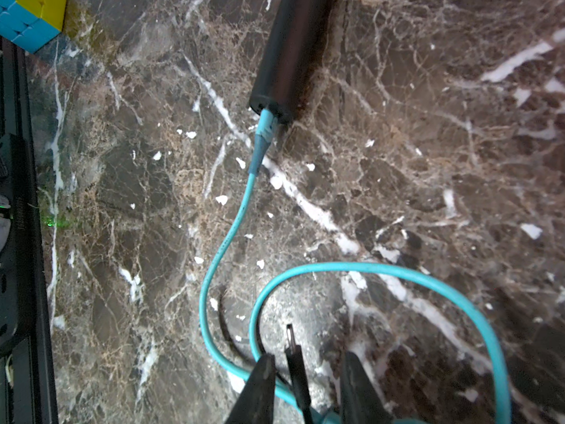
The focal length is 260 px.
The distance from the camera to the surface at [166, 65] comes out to 21.3 cm.
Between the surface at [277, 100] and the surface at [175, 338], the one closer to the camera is the surface at [277, 100].
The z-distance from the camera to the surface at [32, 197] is 26.0 cm.
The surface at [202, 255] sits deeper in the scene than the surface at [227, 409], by 2.7 cm.
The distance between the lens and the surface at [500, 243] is 9.3 cm.
